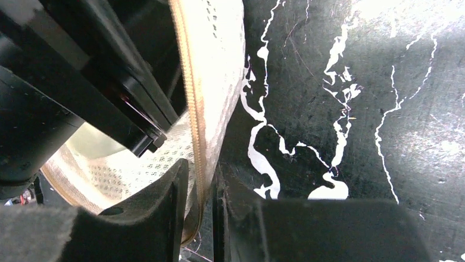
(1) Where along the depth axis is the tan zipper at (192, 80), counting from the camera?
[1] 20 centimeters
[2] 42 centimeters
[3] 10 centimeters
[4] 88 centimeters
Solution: [3] 10 centimeters
